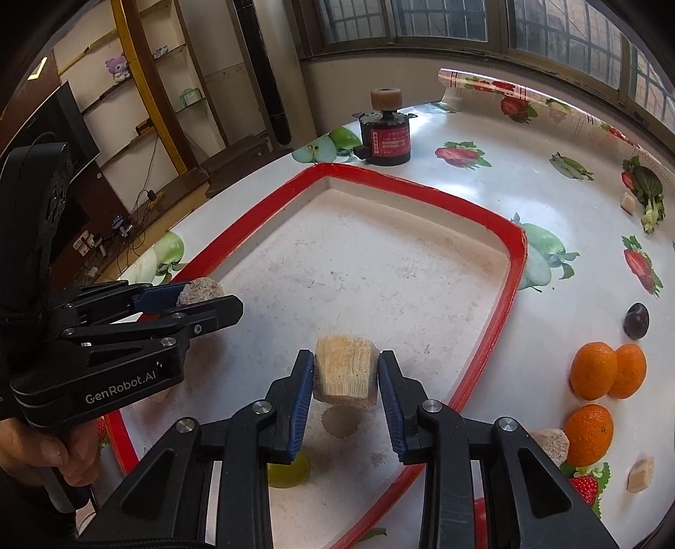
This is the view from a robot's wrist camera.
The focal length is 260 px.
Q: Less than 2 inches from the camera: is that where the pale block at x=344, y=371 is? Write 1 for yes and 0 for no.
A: 0
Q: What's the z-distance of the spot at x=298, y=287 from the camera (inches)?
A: 7.3 inches
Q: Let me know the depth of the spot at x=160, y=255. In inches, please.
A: 9.0 inches
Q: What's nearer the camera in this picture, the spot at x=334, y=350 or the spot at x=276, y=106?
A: the spot at x=334, y=350
